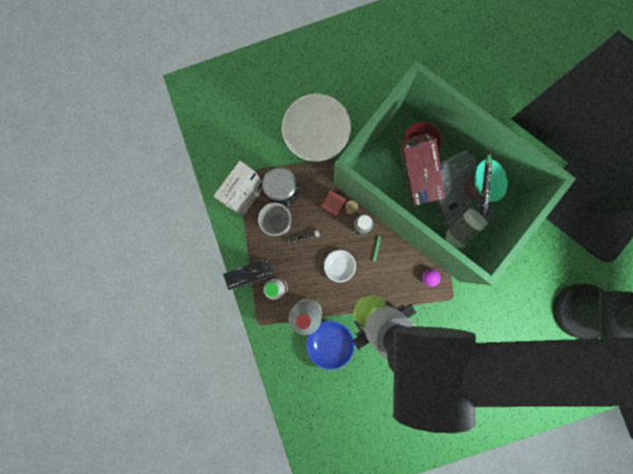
Input: From where this photo was taken, how far away is the bowl seen at (316, 127)?
Output: 1118 mm from the camera.
Input: Find the distance between the cup seen at (274, 219) and the camera.
Output: Roughly 1106 mm.
Input: What's the distance between the cup seen at (274, 219) and the bottle seen at (465, 229)?
Output: I'd say 438 mm.
Input: Say the depth of the monitor seen at (598, 145).
Output: Looks like 858 mm.
Input: farther from camera: the point at (216, 83) or the bottle seen at (465, 229)?
Output: My answer is the point at (216, 83).
Input: How do the point at (394, 128) and the point at (464, 462) compare, which is closer to the camera?
Output: The point at (394, 128) is closer to the camera.
Input: Depth of the point at (510, 241) from the viewer?
Output: It's roughly 915 mm from the lens.
Input: If I'm looking through this camera, how far away is the point at (91, 126)?
Output: 2035 mm.
